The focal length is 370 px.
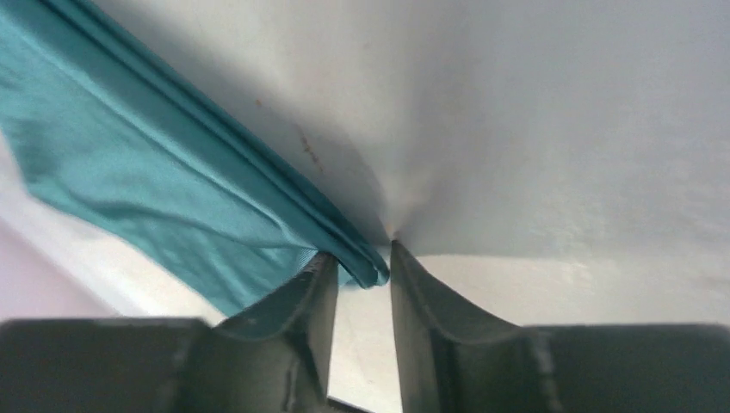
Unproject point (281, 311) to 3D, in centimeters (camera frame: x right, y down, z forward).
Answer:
(-1.9, 2.3, 8.1)

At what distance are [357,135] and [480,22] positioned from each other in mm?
51

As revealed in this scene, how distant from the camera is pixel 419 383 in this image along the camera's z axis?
0.244ft

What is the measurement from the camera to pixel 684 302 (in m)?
0.105

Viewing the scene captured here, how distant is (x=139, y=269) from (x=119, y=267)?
0.212ft

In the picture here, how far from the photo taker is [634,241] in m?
0.099

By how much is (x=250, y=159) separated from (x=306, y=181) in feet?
0.078

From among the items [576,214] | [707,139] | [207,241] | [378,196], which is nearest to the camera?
[707,139]

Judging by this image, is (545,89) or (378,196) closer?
(545,89)

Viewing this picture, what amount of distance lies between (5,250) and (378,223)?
867 mm

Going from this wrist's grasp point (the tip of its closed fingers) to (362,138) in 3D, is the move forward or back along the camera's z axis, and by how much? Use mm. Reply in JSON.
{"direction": "back", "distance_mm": 29}

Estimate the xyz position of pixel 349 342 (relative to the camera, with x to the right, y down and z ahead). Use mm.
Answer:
(-12, 90, 246)

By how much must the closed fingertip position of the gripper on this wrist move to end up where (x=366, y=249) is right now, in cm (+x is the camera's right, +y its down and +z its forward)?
(0.1, 0.1, 0.5)

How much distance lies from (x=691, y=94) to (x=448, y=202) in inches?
2.57

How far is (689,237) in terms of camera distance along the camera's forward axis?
0.301 ft

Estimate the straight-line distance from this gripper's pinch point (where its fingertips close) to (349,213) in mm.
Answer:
15

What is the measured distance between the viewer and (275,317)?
7.7 centimetres

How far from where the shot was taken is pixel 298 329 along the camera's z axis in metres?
0.068

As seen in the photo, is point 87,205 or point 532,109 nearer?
point 532,109

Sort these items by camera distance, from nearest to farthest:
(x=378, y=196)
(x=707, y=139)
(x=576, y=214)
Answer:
(x=707, y=139), (x=576, y=214), (x=378, y=196)

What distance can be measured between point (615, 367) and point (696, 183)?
3.02 inches

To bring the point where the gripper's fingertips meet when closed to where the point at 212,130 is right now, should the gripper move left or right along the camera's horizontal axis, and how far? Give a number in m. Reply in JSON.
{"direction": "left", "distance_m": 0.060}

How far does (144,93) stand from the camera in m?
0.145

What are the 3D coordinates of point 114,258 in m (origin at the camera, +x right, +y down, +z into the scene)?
(-0.279, 0.057, 0.404)

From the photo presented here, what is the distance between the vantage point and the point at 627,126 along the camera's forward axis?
0.267 ft

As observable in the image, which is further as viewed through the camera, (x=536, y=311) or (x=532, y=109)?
(x=536, y=311)

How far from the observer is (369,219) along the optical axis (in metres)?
0.146
